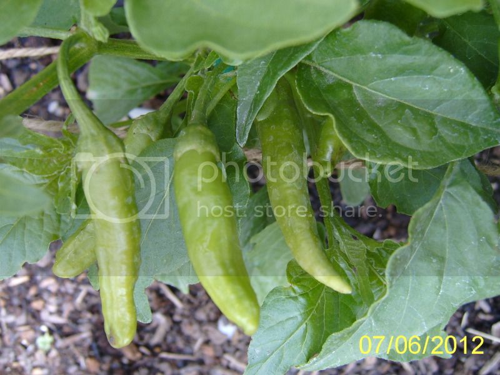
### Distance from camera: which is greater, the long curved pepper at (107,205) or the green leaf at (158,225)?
I think the green leaf.

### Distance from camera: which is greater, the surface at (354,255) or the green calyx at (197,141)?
I think the surface at (354,255).

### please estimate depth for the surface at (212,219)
Somewhere near 0.249 m.

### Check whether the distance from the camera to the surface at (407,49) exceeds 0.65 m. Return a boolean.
False

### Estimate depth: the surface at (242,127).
0.269 m, roughly.

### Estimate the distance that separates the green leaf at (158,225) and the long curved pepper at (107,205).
It's about 0.043 m.

